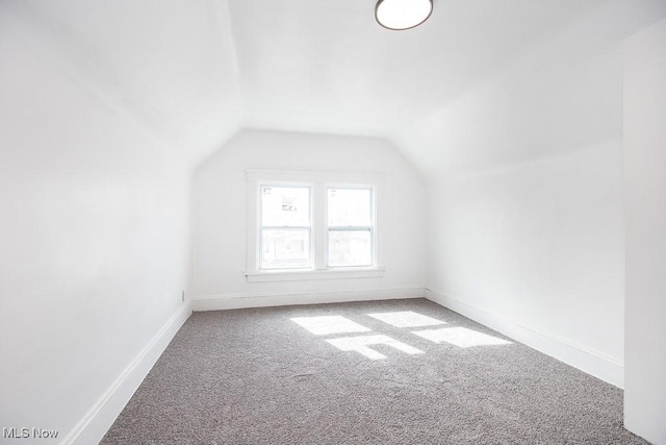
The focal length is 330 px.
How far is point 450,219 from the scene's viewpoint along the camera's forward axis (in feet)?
14.3

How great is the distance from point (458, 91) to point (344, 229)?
245 centimetres

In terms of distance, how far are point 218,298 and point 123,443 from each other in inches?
104

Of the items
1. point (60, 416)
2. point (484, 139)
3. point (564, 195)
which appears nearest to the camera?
point (60, 416)

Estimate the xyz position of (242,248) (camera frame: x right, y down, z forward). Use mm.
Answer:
(-1203, 348, 4359)

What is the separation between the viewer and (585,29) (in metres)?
1.90

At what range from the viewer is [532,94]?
2492mm

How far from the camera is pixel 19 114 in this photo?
44.9 inches

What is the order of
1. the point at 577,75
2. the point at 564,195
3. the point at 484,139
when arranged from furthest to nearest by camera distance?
the point at 484,139 → the point at 564,195 → the point at 577,75

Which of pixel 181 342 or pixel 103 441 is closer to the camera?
pixel 103 441

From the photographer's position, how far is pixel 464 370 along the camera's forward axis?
2.52 m

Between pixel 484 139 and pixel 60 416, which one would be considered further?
pixel 484 139

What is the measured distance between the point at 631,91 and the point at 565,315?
1.77 metres

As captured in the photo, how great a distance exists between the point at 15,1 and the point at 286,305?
3.88 metres

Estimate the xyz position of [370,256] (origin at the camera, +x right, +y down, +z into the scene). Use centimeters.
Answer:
(57, 52, 492)

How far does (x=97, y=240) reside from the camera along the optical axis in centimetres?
173

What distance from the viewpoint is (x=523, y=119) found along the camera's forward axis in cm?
270

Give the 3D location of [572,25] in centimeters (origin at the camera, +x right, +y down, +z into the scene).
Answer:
(141, -116, 192)

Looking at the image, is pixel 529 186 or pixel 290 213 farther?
pixel 290 213

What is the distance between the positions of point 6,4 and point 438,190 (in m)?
4.40

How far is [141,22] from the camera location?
1505mm

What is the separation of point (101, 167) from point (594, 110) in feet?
10.2

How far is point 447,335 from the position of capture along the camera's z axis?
10.9ft
